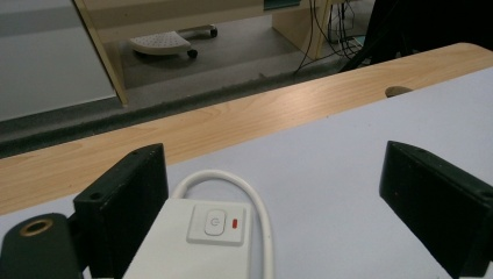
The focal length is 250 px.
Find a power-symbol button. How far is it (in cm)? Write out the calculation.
Position in the image: (216, 215)
Edges: (215, 209), (215, 235)
Span in the image = 235 − 209 = 26 px
Real span ≈ 1.8 cm
Distance = focal length × real span / span in the image = 250 × 1.8 / 26 = 17.3 cm
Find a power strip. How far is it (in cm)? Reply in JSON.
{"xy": [195, 245], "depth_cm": 16.7}
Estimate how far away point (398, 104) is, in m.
0.311
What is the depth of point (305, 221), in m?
0.206
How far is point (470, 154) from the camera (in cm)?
25.4
